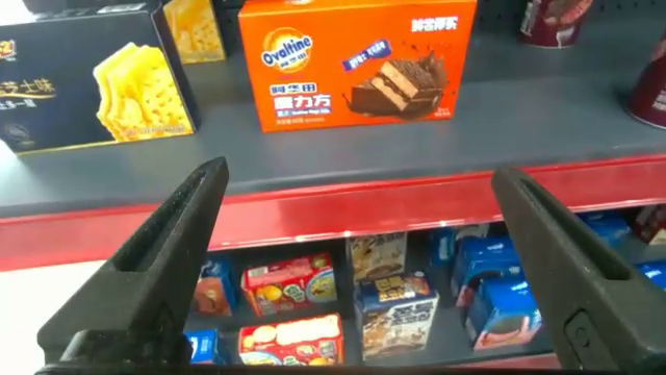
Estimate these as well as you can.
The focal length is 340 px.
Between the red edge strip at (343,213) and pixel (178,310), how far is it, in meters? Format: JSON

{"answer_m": 0.175}

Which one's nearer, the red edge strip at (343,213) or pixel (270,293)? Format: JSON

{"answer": "red edge strip at (343,213)"}

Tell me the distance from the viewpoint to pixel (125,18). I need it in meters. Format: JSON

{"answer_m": 0.229}

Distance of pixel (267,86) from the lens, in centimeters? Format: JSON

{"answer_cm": 26.6}

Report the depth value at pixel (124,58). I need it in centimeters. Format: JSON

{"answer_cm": 24.6}

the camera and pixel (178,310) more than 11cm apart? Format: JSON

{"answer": false}

